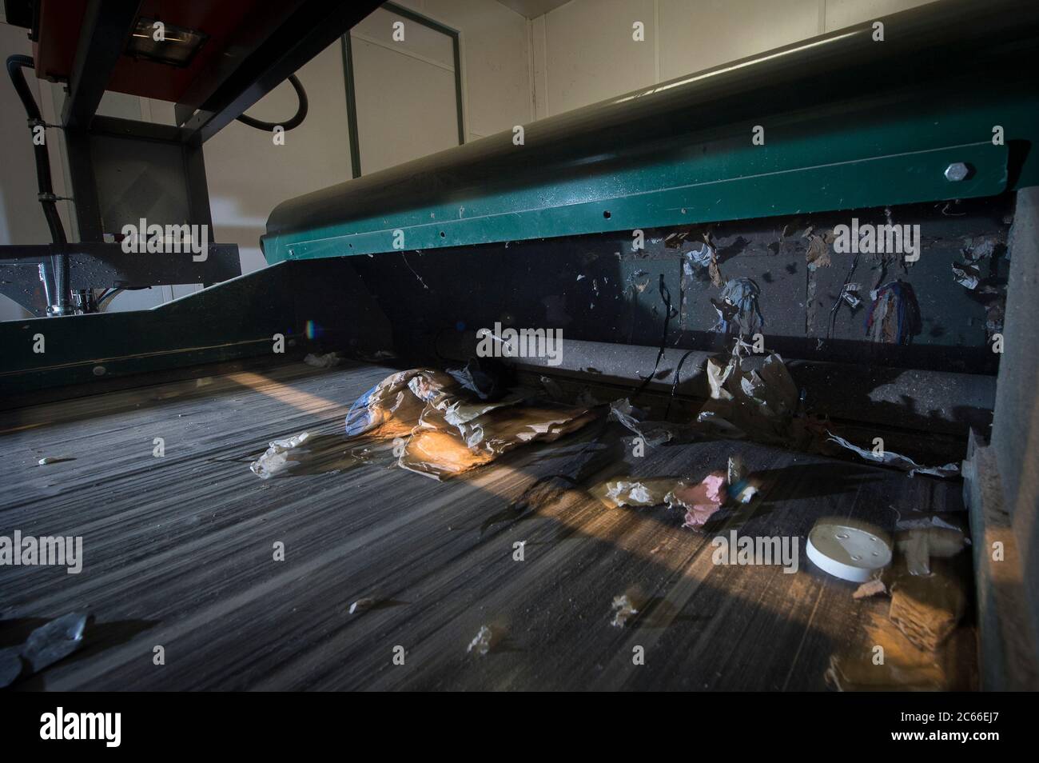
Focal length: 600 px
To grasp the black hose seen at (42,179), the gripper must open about 35 millimeters.
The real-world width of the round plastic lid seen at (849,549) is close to 101 millimeters.
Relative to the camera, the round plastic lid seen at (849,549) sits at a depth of 728 millimeters.
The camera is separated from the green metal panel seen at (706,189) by 881 millimeters.
